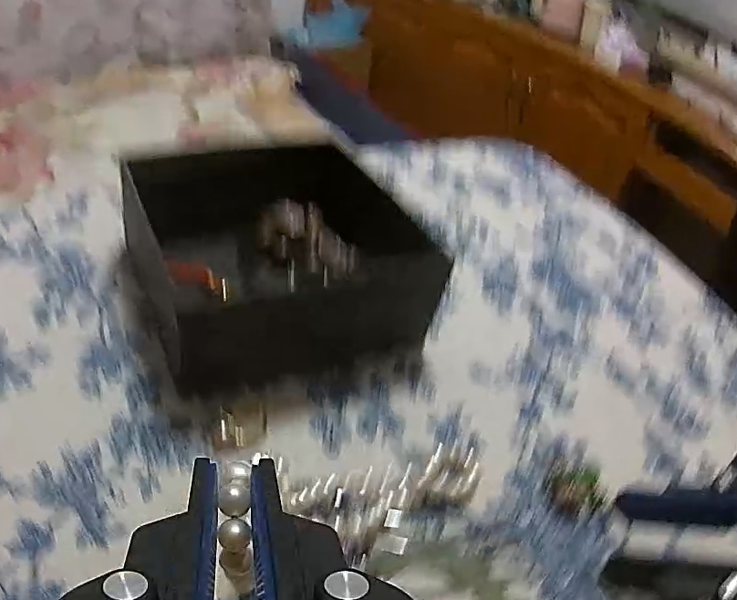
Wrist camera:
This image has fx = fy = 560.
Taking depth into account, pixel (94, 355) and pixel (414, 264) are 15.2 cm apart.
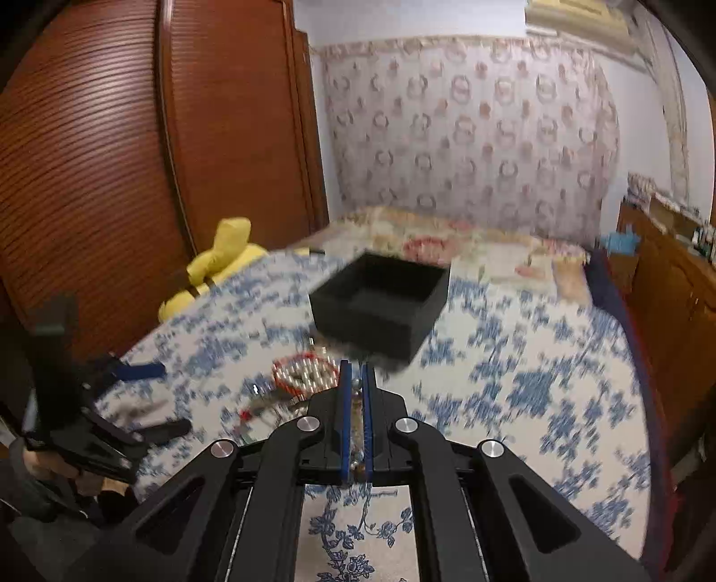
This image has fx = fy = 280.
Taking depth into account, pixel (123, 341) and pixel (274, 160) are 97.9 cm apart.
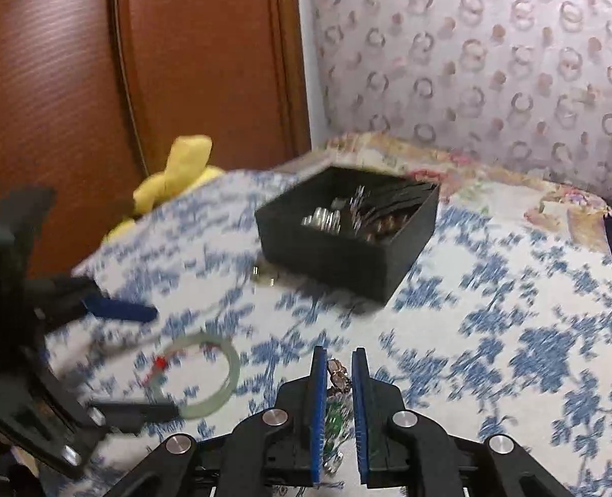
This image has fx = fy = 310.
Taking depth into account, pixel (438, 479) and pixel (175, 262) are 33.5 cm apart.
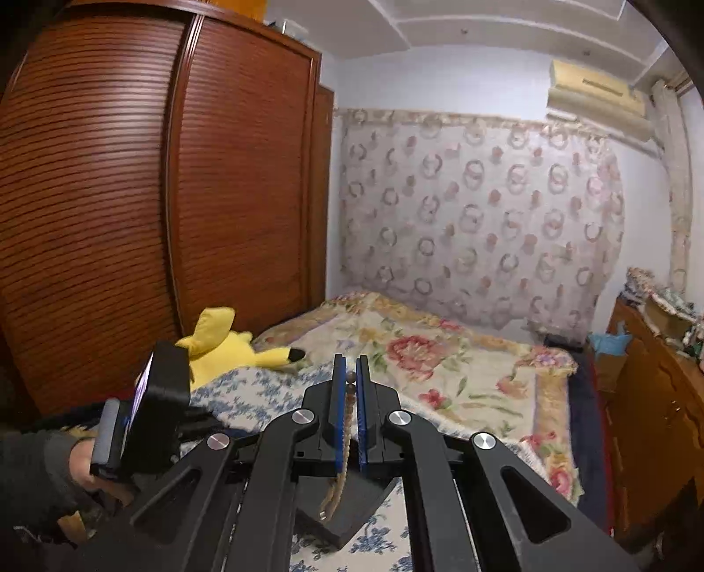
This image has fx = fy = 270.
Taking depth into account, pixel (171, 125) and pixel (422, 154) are 172.8 cm apart.
